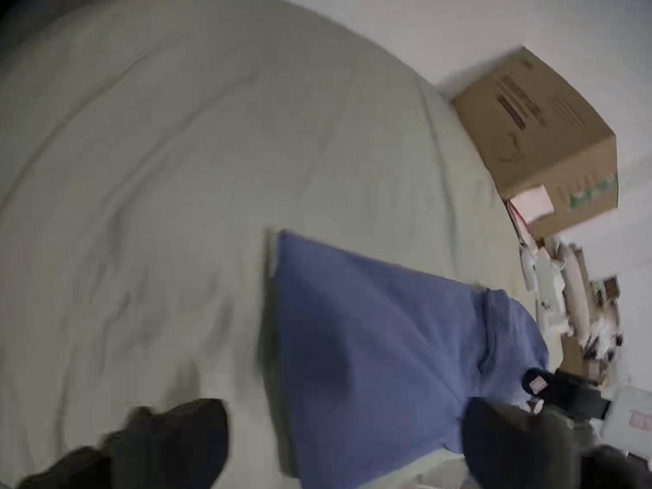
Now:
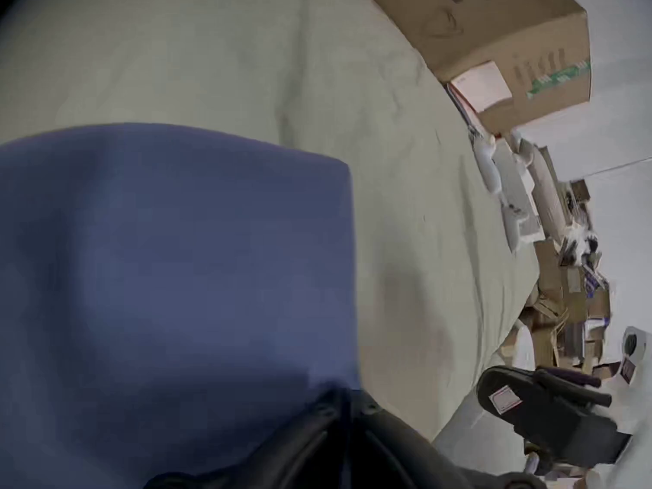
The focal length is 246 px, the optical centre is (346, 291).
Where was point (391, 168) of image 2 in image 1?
[484, 276]
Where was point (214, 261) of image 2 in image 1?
[444, 303]
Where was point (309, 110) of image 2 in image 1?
[459, 242]
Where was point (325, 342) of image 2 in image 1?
[466, 344]
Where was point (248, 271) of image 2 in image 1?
[451, 310]
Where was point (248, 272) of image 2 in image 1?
[451, 310]
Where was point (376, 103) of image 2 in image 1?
[478, 235]
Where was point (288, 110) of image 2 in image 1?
[454, 242]
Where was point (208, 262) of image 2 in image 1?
[443, 303]
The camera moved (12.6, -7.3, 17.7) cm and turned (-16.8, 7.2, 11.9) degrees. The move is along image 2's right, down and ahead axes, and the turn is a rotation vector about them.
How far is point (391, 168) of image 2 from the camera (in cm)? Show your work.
Match in image 1: (484, 276)
Lens distortion: too large to triangulate
Depth ≈ 19.1 cm
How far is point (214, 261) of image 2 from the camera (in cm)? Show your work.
Match in image 1: (444, 303)
Lens distortion: too large to triangulate
Depth ≈ 9.2 cm
